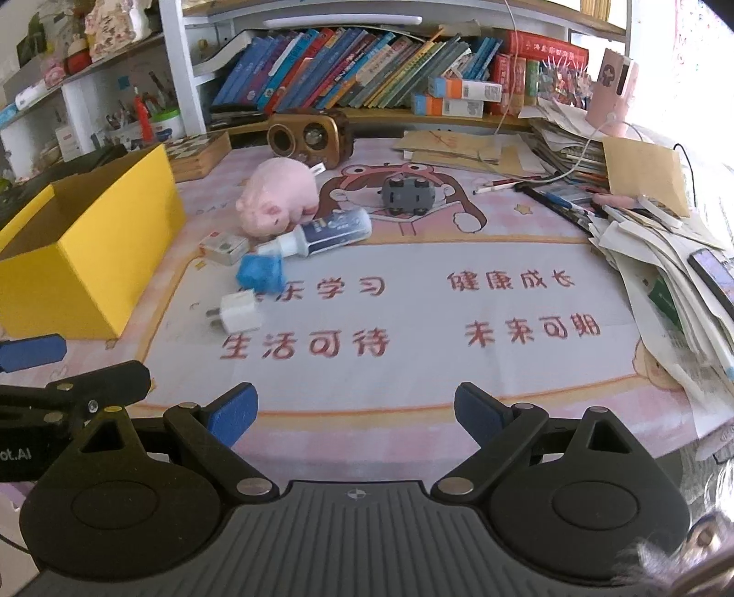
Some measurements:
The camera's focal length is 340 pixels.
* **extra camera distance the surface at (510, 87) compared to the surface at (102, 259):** 0.32 m.
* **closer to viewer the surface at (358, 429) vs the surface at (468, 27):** The surface at (358, 429).
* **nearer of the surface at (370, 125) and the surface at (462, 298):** The surface at (462, 298).
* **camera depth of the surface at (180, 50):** 0.46 m.
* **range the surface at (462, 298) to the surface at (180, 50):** 0.67 m.
